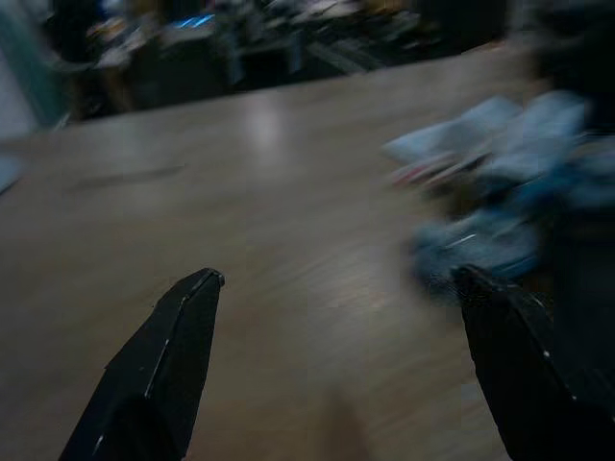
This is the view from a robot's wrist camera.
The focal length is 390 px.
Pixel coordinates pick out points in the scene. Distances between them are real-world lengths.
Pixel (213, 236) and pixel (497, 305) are 0.228 m apart.
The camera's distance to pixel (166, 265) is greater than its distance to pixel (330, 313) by 0.052 m.
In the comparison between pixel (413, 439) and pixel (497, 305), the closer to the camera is pixel (497, 305).
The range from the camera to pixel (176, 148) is 0.425 m.
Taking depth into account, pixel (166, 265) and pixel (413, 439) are 0.184 m apart.
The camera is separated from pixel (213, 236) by 0.283 m.
